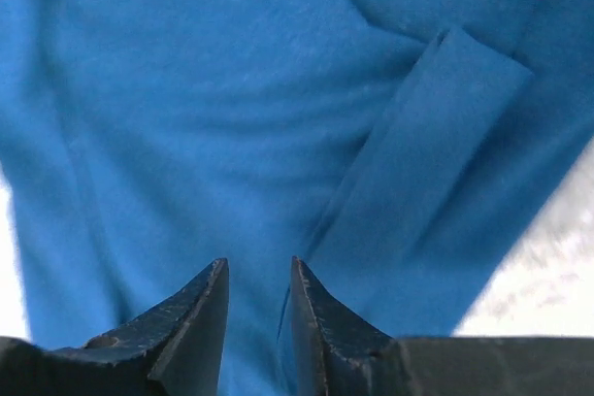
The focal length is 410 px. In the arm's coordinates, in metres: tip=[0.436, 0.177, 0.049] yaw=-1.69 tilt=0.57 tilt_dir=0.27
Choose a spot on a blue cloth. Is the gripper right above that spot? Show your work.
Blue cloth: at (377, 128)
Where the gripper would land: (275, 241)
Offset right in the image ≈ 0.039 m
Offset up in the image ≈ 0.048 m
Image right, in the arm's axes = (cos(yaw), sin(yaw)) = (cos(-1.69), sin(-1.69)) = (-0.119, -0.993)
Image up, in the arm's axes = (-sin(yaw), cos(yaw)) = (0.993, -0.119)
Move = offset right · image right + offset up · image up = 0.039 · (-0.119, -0.993) + 0.048 · (0.993, -0.119) = (0.043, -0.044) m
Goal = tip + move = (0.436, 0.177) + (0.043, -0.044) = (0.479, 0.133) m
Length of the move = √(0.043² + (-0.044)²) = 0.062 m
Lined up (within 0.02 m)? 0.062 ≥ 0.02, so no
